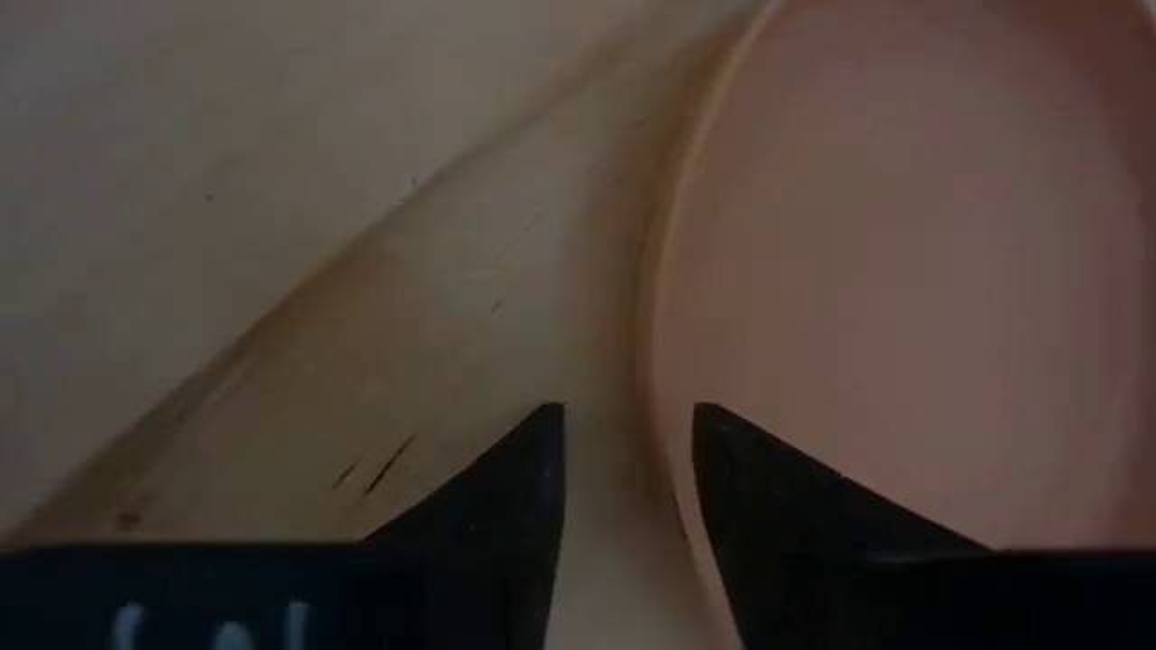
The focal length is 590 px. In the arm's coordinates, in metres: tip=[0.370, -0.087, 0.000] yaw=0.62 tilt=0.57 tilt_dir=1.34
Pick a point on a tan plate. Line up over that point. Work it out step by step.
Tan plate: at (904, 253)
Spot straight below the gripper: (604, 424)
Gap right in the image ≈ 0.084 m
Gap up in the image ≈ 0.040 m
Image right, in the arm's axes = (cos(yaw), sin(yaw)) = (cos(0.62), sin(0.62)) = (0.814, 0.581)
Image up, in the arm's axes = (-sin(yaw), cos(yaw)) = (-0.581, 0.814)
Move = gap right * image right + gap up * image up = 0.084 * (0.814, 0.581) + 0.040 * (-0.581, 0.814) = (0.045, 0.081) m
New position = tip + move = (0.370, -0.087) + (0.045, 0.081) = (0.415, -0.006) m
Distance to move = sqrt(0.045^2 + 0.081^2) = 0.093 m
Lined up to begin with (within 0.02 m)? 0.093 >= 0.02, so no
